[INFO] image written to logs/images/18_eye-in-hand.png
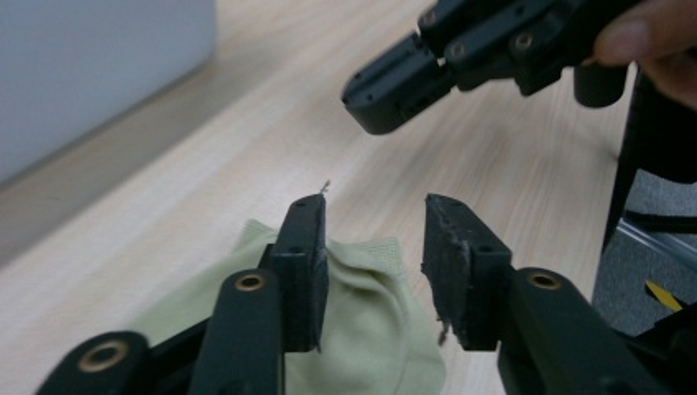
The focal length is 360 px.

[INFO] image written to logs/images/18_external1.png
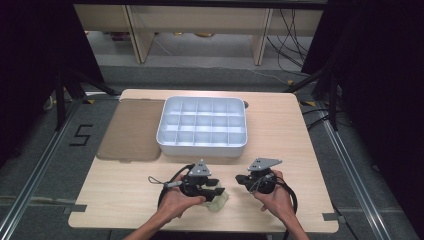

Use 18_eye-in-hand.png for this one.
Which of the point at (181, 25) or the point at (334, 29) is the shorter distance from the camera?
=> The point at (181, 25).
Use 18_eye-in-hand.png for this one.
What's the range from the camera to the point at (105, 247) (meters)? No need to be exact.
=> Around 0.15 m.
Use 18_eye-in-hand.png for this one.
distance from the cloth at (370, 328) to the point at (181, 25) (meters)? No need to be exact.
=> Around 0.16 m.
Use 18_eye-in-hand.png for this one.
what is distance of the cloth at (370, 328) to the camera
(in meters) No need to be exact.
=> Around 0.14 m.
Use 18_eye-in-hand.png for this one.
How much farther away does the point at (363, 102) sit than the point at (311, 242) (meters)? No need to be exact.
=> Around 0.07 m.
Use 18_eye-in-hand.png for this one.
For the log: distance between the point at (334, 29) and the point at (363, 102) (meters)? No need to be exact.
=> Around 0.16 m.
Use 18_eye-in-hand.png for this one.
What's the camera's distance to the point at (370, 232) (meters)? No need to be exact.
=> Around 0.18 m.
